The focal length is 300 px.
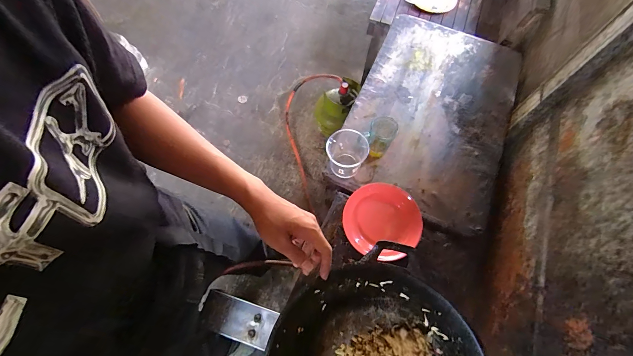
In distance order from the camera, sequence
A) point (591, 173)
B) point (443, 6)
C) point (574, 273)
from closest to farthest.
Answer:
point (574, 273)
point (591, 173)
point (443, 6)

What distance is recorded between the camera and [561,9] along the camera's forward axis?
102.8 centimetres

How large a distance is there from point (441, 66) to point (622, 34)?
1.610 ft

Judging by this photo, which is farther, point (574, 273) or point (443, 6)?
point (443, 6)

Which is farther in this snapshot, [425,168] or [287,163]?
[287,163]

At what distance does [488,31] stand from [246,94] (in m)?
1.213

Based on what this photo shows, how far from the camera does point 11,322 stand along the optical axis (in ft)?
0.646

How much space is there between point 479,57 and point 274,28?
1402 millimetres

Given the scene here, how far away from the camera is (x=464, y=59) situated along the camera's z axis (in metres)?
1.074

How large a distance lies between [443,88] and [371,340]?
83.7 cm

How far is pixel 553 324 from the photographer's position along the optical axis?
1.838 feet

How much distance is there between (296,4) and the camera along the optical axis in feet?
6.642

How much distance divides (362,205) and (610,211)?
1.667 feet

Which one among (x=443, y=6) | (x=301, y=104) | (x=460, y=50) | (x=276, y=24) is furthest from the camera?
(x=276, y=24)

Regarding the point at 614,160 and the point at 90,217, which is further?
the point at 614,160

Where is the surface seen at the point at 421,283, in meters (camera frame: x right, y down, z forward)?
(0.199, 0.200, 0.563)

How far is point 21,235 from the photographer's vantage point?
0.182 meters

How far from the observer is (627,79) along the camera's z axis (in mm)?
599

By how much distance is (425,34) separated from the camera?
110.5 centimetres

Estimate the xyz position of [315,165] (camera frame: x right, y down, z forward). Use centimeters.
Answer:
(-0.4, -6.5, 156.9)

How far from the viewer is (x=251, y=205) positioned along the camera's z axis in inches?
15.92

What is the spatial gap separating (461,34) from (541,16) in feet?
0.928

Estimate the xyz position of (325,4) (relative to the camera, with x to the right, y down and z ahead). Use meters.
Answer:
(0.064, -1.177, 2.013)
